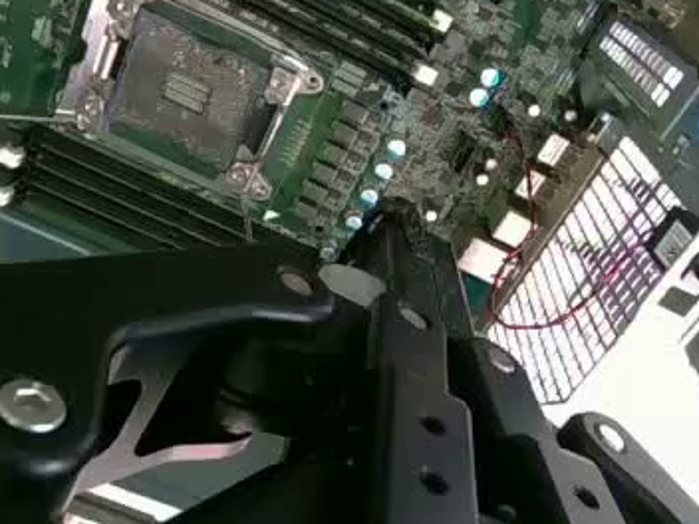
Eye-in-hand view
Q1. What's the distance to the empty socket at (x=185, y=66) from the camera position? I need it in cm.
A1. The depth is 34.1 centimetres.

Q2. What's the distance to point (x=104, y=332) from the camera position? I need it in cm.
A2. The depth is 8.8 centimetres.

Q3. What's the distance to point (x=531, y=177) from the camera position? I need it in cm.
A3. The depth is 34.4 centimetres.

